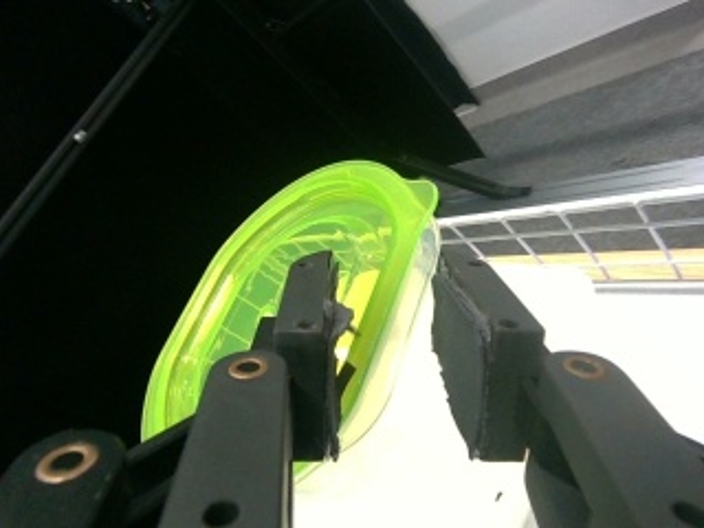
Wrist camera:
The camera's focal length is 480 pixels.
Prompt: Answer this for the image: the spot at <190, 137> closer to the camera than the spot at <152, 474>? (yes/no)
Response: No

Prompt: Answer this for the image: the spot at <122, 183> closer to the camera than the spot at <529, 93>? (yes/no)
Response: Yes

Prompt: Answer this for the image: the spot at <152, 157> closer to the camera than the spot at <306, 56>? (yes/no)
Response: Yes

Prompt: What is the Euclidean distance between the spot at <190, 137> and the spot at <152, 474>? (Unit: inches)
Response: 51.3 in

